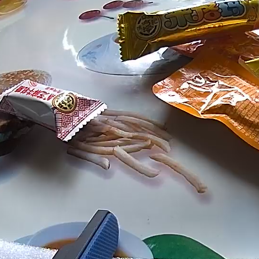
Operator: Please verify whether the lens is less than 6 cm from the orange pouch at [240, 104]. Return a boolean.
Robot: false
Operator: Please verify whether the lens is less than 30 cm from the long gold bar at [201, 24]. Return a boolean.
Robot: true
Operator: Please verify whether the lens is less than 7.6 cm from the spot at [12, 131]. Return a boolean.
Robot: false
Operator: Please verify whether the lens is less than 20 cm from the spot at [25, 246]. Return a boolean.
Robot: true
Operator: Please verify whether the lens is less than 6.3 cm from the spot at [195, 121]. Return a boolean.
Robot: false
